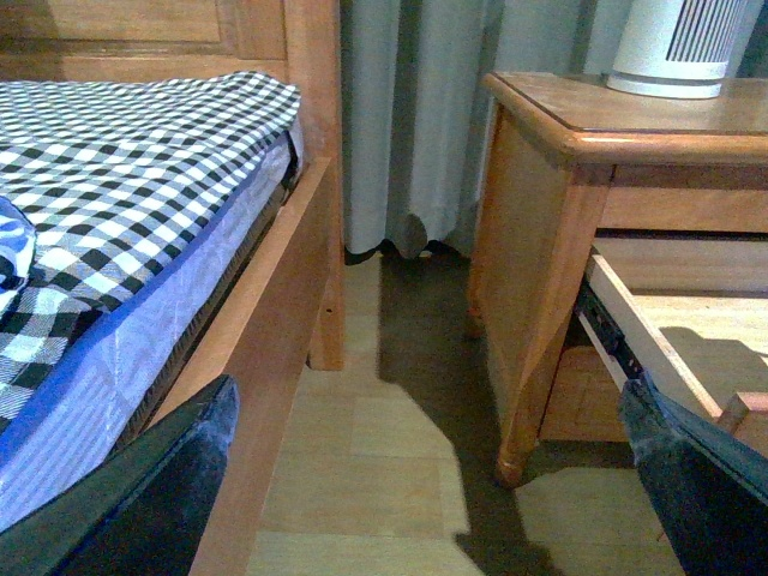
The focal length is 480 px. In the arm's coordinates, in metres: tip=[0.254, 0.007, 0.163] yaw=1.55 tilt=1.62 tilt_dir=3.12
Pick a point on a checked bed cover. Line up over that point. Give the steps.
Checked bed cover: pixel (121, 180)
Where the gripper would land: (417, 484)
Gap right in the picture ≈ -0.161 m
Gap up in the picture ≈ 0.201 m
Picture right, in the arm's axes = (cos(yaw), sin(yaw)) = (cos(1.55), sin(1.55)) = (0.021, 1.000)
Picture up, in the arm's axes = (-sin(yaw), cos(yaw)) = (-1.000, 0.021)
Move = gap right * picture right + gap up * picture up = -0.161 * (0.021, 1.000) + 0.201 * (-1.000, 0.021) = (-0.204, -0.157) m
Goal = tip + move = (0.254, 0.007) + (-0.204, -0.157) = (0.050, -0.150) m
Length of the move = sqrt((-0.204)^2 + (-0.157)^2) = 0.257 m
Lined up to begin with (within 0.02 m)? 0.257 >= 0.02, so no
